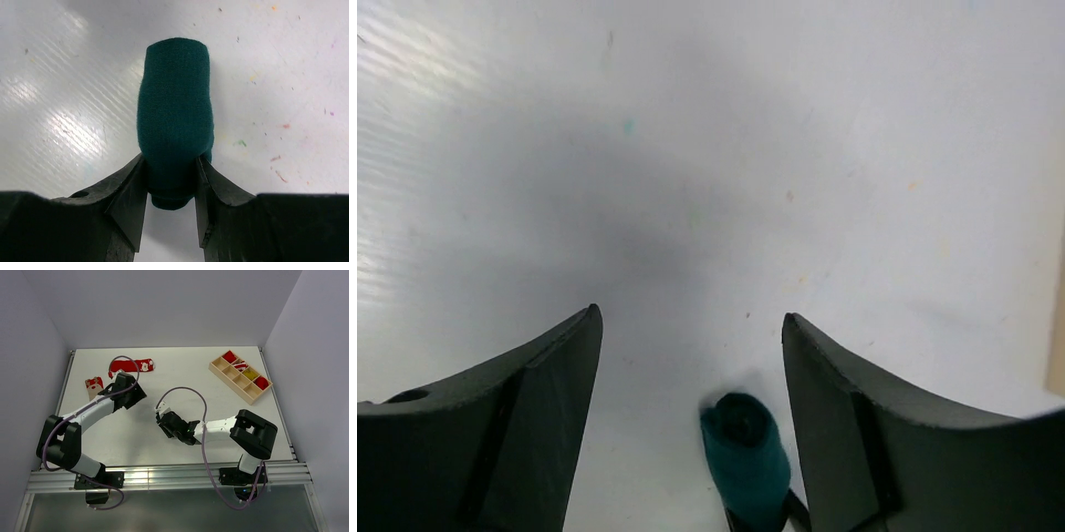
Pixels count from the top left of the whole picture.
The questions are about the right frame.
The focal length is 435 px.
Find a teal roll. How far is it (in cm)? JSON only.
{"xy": [744, 449], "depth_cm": 24.9}
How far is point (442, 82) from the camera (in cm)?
16.2
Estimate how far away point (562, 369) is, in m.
0.109
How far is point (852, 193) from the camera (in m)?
0.272
